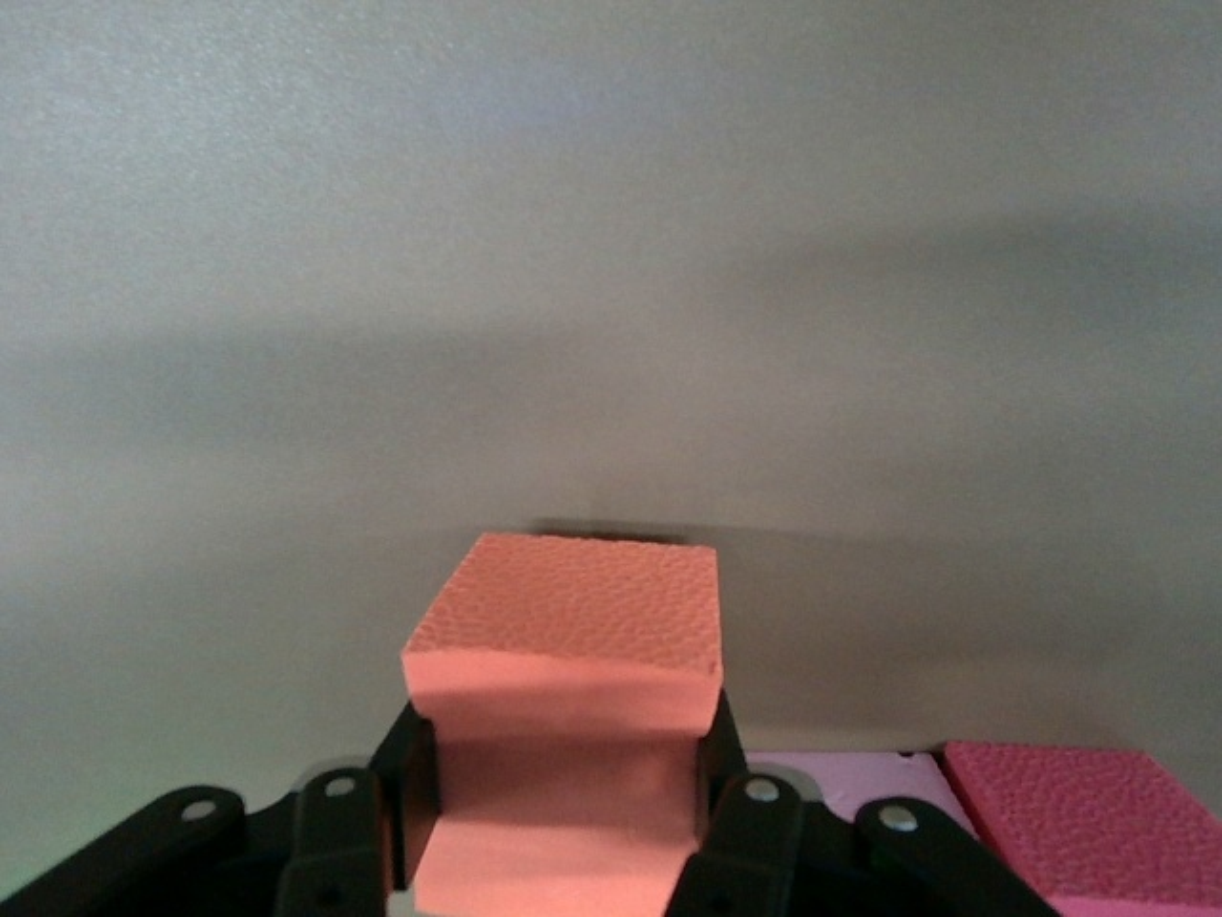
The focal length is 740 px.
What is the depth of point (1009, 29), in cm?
15.2
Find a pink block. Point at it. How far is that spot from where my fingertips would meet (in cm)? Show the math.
Where the fingertips would meet: pixel (570, 746), depth ≈ 16.4 cm
Pink block: pixel (562, 663), depth ≈ 12.9 cm
Forward = object depth - fingertip depth = 12.9 - 16.4 = -3.5 cm
Right of the fingertips ≈ 0.1 cm
Down from the fingertips ≈ -2.8 cm
Straight-line distance = √(forward² + right² + down²) = √((-3.5)² + 0.1² + (-2.8)²) = 4.5 cm
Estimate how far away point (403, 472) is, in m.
0.196
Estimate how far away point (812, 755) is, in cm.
22.2
